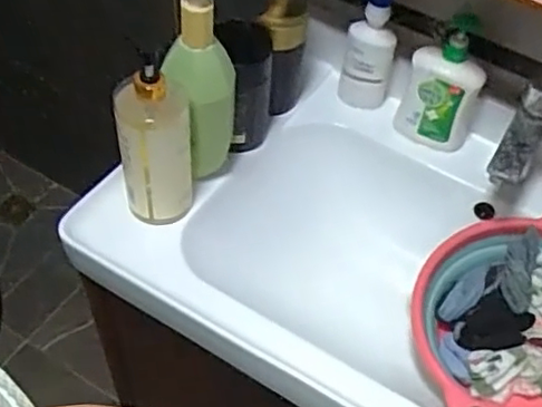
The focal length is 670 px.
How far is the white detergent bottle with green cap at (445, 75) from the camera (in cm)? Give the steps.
Edges: (468, 15), (424, 146)
Actual span ≈ 18.1 cm
Span in pixels = √((468 - 424)² + (146 - 15)²) = 138 px
Distance = focal length × actual span / span in pixels = 670 × 18.1 / 138 = 87.9 cm
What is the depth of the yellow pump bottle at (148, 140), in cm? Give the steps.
Edges: (146, 58), (167, 224)
Actual span ≈ 18.2 cm
Span in pixels = √((167 - 146)² + (224 - 58)²) = 167 px
Distance = focal length × actual span / span in pixels = 670 × 18.2 / 167 = 73.0 cm
